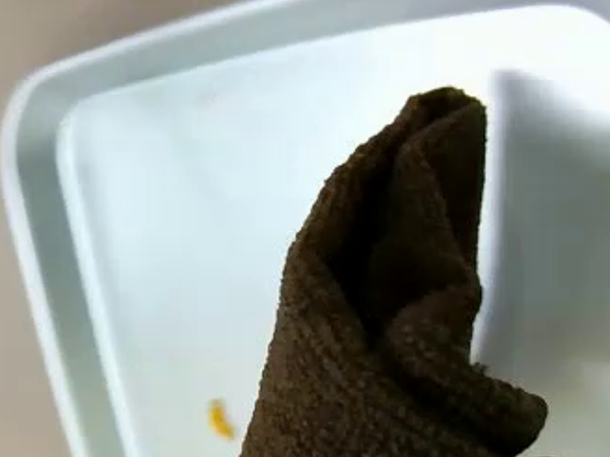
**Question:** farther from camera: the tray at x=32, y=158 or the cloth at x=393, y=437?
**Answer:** the tray

